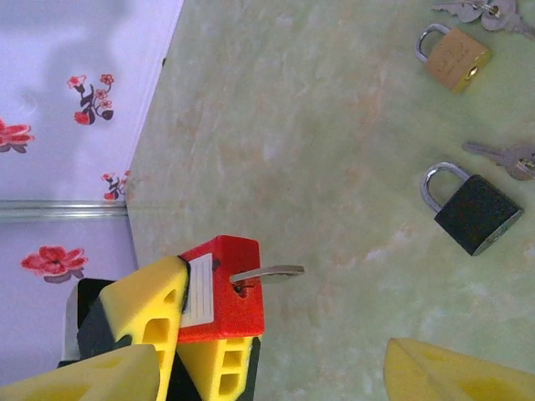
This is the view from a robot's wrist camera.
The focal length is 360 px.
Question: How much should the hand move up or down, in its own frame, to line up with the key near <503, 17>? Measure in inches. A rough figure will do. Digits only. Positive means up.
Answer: 4

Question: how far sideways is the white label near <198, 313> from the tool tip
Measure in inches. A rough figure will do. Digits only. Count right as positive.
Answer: -1

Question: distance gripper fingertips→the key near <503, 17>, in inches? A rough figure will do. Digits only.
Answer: 8

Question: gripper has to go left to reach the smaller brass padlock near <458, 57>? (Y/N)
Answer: N

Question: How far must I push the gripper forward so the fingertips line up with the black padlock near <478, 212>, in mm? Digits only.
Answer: 91

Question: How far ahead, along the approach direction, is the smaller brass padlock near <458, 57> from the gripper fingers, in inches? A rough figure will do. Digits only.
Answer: 5

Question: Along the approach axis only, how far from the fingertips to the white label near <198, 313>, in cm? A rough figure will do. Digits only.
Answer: 4

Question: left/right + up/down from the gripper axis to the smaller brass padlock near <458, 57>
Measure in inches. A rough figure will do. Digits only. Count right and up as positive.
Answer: (4, 3)

